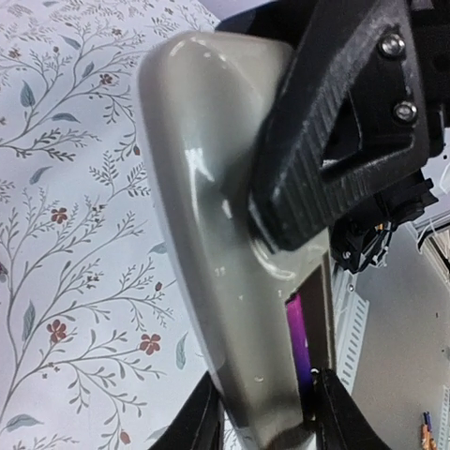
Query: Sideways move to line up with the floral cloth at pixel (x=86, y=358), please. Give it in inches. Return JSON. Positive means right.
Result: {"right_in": -5.1}
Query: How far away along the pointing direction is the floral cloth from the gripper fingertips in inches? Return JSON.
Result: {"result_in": 2.6}
